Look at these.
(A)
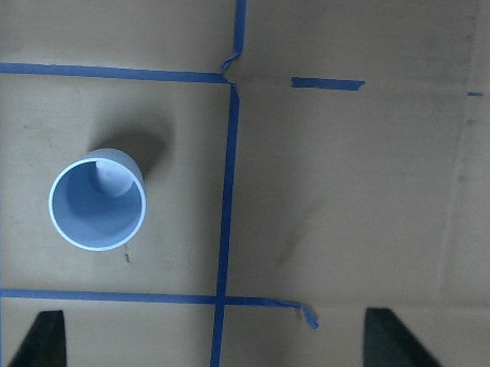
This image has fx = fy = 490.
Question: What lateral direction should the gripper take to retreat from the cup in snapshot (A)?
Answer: right

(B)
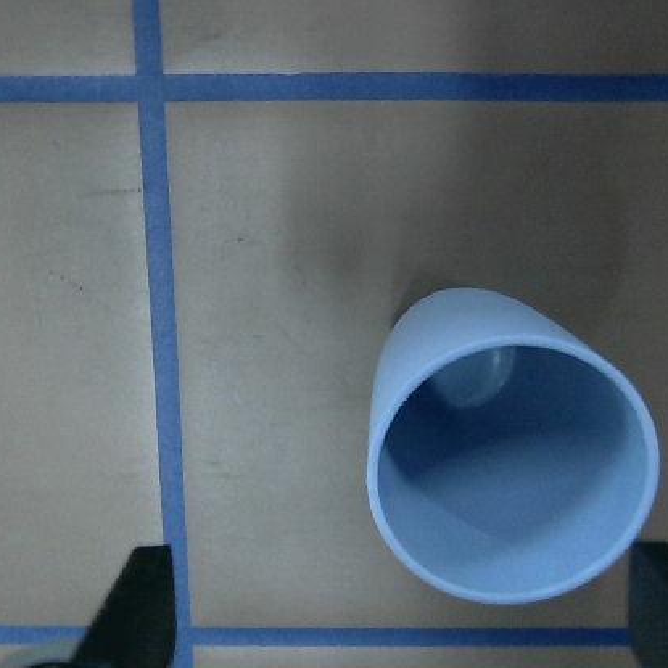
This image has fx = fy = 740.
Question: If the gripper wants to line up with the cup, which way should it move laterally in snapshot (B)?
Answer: right

